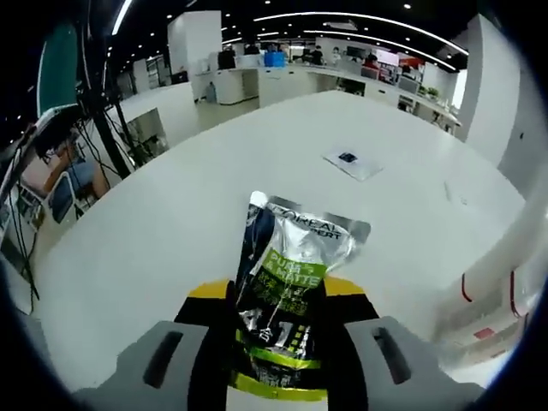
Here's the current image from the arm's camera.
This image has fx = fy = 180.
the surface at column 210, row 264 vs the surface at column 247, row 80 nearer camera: the surface at column 210, row 264
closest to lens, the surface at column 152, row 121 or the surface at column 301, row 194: the surface at column 301, row 194
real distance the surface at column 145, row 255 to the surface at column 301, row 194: 173 mm
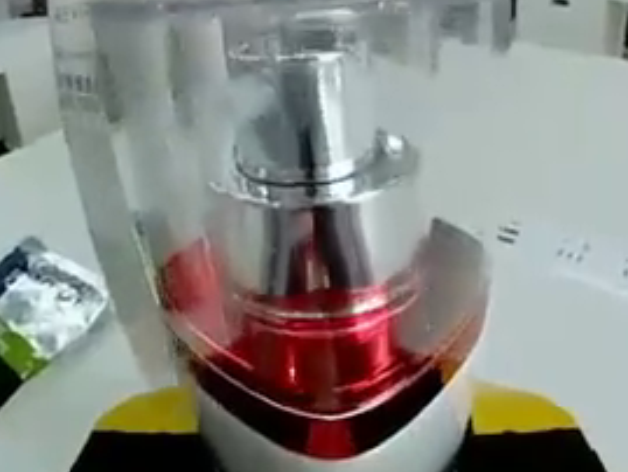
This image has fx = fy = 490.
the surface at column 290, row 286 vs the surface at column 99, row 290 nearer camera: the surface at column 290, row 286
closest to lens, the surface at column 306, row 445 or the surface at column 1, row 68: the surface at column 306, row 445
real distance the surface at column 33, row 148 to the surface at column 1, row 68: 1456 mm
